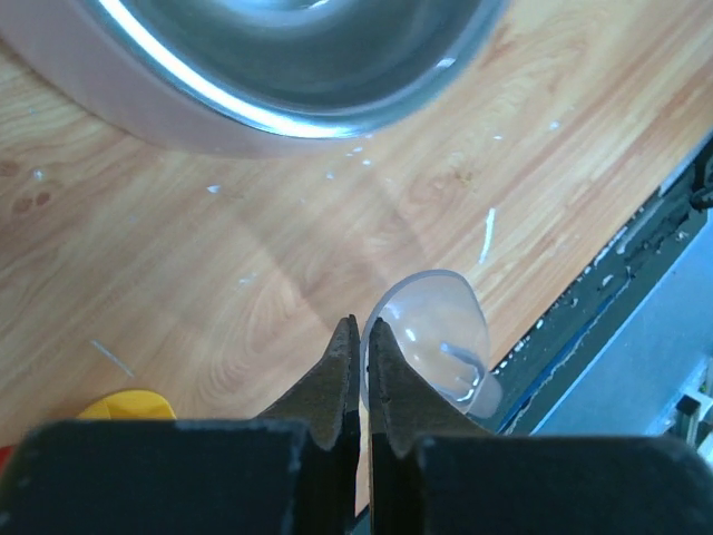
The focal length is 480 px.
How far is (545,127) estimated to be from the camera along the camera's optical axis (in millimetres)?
263

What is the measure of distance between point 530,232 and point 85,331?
0.803 ft

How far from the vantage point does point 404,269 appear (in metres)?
0.245

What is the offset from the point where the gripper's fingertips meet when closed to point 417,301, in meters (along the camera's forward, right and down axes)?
(0.030, 0.020, -0.006)

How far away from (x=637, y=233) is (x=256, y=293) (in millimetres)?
339

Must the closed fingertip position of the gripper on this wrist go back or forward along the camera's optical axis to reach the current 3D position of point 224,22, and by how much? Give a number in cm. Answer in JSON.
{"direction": "back", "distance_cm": 1.9}

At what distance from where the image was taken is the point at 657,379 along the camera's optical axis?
0.612m

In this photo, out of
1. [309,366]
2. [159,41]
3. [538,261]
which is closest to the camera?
[159,41]

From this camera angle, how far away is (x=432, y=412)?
0.264 feet

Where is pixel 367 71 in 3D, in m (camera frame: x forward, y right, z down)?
(0.142, 0.003, -0.058)

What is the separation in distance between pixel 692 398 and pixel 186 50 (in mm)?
879

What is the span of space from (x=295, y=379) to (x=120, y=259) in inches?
4.04

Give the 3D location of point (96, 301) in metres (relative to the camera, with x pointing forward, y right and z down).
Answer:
(0.162, -0.087, 0.011)

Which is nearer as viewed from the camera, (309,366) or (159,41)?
(159,41)

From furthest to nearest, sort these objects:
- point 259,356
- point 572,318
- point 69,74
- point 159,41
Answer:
point 572,318
point 259,356
point 69,74
point 159,41

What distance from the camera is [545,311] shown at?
358 millimetres

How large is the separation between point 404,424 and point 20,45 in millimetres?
128

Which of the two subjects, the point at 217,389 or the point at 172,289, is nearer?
the point at 172,289

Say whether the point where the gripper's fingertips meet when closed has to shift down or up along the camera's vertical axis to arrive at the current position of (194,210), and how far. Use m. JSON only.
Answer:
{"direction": "up", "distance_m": 0.039}

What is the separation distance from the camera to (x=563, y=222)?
31.5cm

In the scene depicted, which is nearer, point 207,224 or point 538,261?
point 207,224

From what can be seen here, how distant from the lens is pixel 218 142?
14.9 cm

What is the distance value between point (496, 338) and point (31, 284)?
0.266 meters

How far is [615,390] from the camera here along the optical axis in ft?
1.713

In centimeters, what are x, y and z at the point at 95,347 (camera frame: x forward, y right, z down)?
(16.9, -9.1, 2.8)

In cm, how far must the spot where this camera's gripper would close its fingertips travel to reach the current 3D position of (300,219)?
6.6

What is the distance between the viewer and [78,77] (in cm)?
12.1
